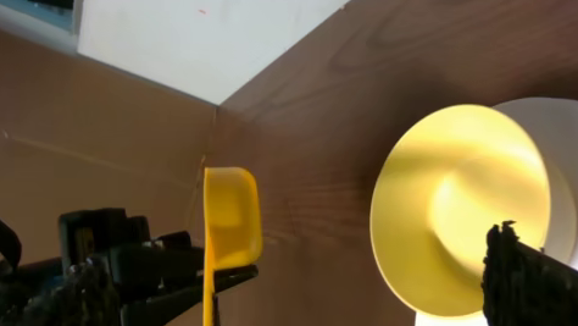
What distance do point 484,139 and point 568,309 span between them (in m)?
0.19

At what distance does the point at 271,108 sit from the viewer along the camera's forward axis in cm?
69.8

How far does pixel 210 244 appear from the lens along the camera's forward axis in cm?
21.0

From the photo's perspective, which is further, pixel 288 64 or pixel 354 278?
pixel 288 64

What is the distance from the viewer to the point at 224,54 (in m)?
0.76

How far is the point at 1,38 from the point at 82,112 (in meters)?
0.22

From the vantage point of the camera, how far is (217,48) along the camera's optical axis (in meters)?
0.74

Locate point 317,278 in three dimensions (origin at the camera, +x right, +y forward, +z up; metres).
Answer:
(0.032, 0.445, -0.127)

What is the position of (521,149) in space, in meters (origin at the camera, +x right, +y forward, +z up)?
(0.131, 0.223, 0.008)

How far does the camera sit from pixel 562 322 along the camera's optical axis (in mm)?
68

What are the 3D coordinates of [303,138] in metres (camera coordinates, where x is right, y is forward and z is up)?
(0.020, 0.567, 0.036)

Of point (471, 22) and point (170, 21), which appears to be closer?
point (471, 22)

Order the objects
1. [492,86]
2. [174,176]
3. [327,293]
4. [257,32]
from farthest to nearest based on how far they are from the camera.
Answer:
[174,176] > [257,32] > [327,293] > [492,86]

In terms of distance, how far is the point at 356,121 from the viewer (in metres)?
0.47

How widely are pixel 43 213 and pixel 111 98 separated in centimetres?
28.1

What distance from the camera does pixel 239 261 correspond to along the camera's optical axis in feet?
0.71

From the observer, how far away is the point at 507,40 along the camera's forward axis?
1.031 ft

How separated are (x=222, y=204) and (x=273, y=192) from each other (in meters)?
0.38

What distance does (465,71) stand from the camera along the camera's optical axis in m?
0.34

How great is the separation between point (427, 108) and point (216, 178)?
233mm

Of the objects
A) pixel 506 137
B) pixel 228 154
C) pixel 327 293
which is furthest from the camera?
pixel 228 154

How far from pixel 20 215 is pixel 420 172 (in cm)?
80.4

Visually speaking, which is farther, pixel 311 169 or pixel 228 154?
pixel 228 154
